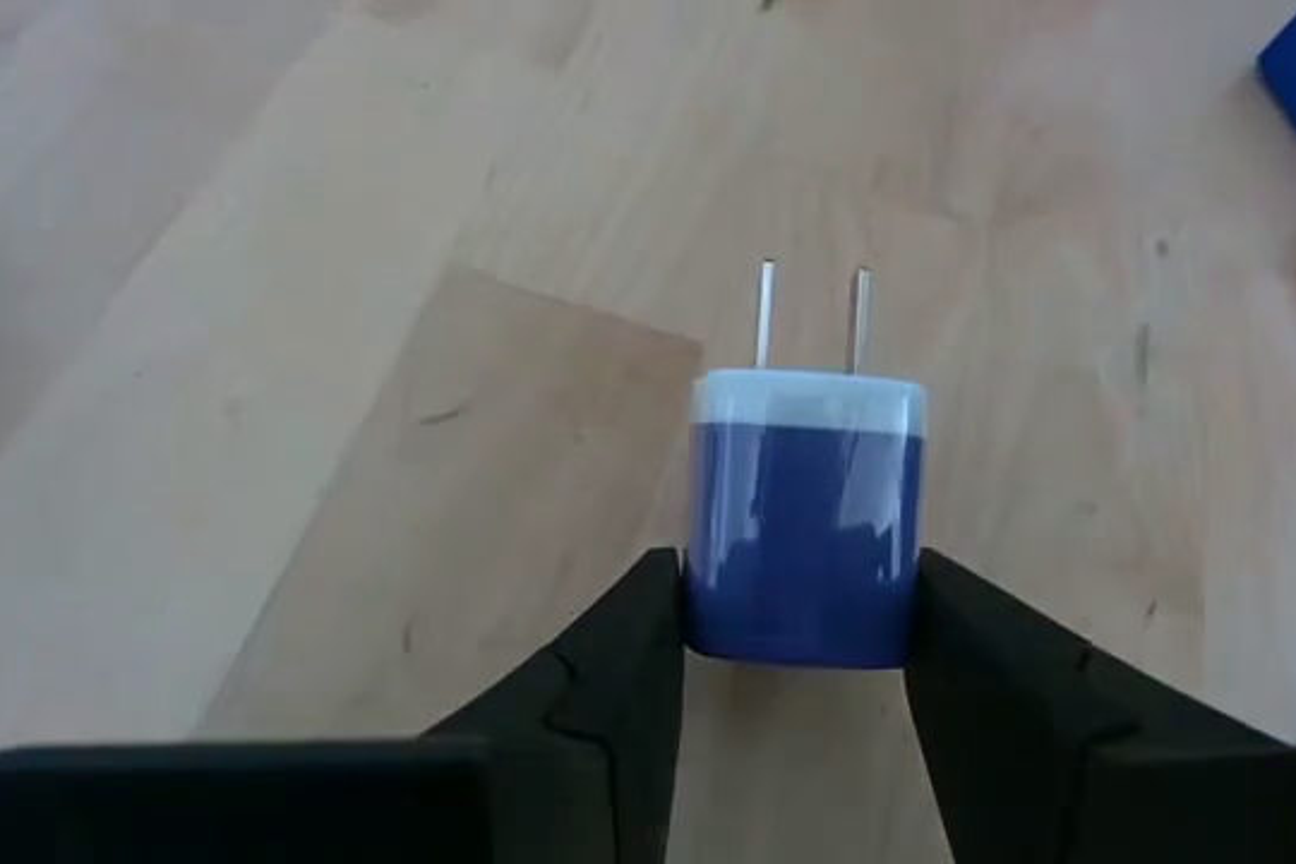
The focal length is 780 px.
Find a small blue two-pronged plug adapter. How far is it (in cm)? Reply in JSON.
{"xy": [805, 510], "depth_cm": 9.4}
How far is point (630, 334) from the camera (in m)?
0.14
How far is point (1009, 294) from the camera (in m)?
0.15
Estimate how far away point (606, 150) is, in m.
0.15
